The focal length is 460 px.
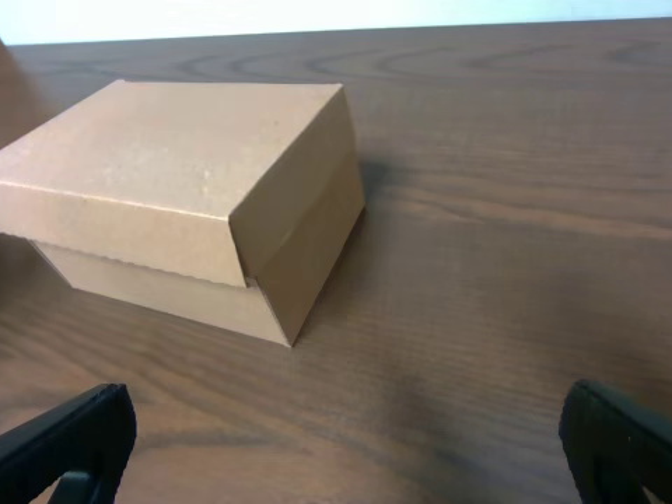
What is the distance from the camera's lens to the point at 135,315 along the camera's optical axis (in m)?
0.315

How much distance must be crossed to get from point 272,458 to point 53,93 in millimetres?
649

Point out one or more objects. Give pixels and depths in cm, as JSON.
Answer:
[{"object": "container", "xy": [165, 182], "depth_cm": 22.4}]

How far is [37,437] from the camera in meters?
0.069

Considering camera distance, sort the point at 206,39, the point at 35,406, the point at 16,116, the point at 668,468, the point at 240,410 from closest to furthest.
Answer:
the point at 668,468, the point at 240,410, the point at 35,406, the point at 16,116, the point at 206,39

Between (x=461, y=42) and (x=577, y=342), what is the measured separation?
404mm

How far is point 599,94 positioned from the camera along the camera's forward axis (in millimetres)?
398

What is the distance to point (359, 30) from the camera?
0.601 m

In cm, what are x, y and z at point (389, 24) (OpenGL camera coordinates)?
(7.0, 29.5, -58.4)

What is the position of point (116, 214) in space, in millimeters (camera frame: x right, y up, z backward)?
(-108, 18, -225)

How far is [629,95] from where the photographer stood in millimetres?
388

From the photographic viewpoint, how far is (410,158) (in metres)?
0.383

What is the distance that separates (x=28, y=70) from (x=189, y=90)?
0.615 meters

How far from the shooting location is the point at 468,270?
28.9cm

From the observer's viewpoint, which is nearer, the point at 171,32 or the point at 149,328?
the point at 149,328

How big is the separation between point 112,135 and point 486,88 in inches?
13.30

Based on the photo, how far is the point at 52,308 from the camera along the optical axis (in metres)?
0.336

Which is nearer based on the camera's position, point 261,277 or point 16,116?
point 261,277
